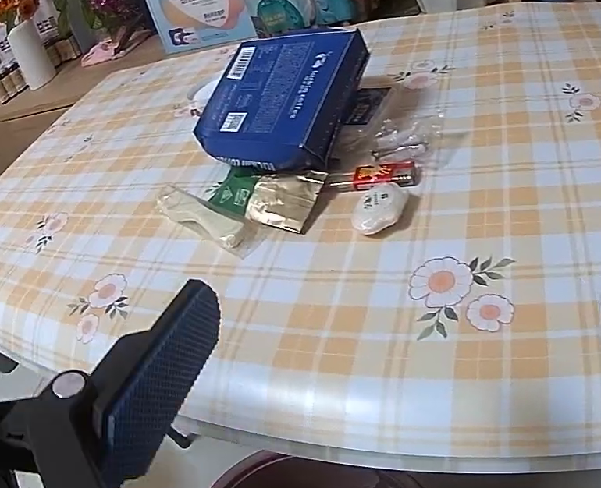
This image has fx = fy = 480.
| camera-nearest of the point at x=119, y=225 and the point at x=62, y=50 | the point at x=119, y=225 |
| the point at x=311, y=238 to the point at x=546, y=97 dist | 9.8 inches |
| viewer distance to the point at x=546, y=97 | 15.0 inches |
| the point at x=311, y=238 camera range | 13.9 inches |
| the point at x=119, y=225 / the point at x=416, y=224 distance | 11.3 inches |
